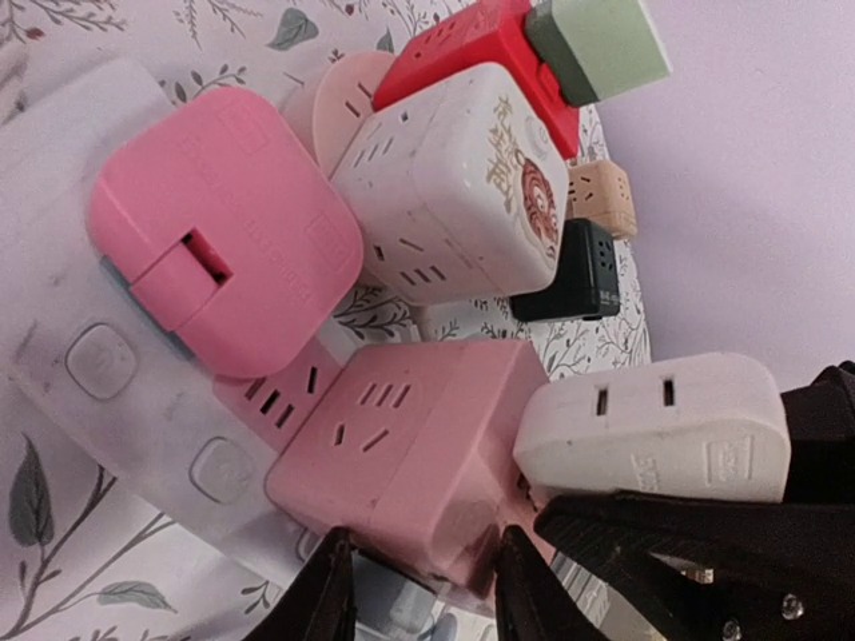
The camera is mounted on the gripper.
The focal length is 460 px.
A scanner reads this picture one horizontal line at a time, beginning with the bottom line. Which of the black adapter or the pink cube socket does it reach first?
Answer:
the pink cube socket
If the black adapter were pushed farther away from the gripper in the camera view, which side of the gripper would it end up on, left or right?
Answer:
right
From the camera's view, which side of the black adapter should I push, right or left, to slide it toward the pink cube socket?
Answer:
right
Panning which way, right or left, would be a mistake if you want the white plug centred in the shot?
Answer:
left
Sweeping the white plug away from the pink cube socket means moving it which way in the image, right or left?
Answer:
right
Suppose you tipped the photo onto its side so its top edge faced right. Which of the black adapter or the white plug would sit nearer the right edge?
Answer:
the black adapter
